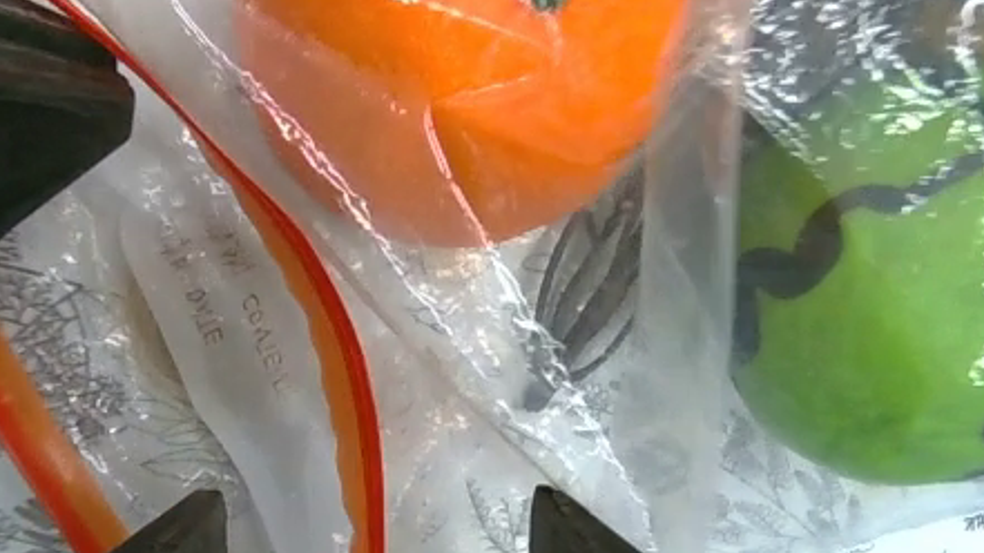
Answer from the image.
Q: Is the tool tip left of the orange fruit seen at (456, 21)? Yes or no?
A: yes
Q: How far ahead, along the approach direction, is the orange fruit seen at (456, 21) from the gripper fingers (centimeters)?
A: 3.7 cm
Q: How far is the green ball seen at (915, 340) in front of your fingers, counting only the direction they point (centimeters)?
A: 1.8 cm
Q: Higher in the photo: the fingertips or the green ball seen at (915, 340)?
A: the green ball seen at (915, 340)
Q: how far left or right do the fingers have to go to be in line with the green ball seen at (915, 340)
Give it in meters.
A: right by 0.088 m
